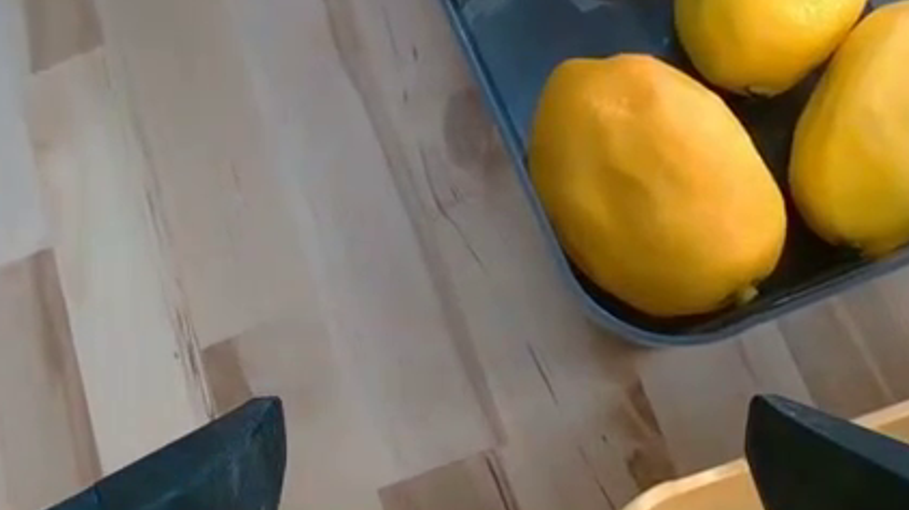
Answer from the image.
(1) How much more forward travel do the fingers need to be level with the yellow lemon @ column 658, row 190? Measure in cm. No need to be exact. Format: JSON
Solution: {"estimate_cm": 7}
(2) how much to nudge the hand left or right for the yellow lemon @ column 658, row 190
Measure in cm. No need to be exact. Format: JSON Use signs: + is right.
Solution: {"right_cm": 4}
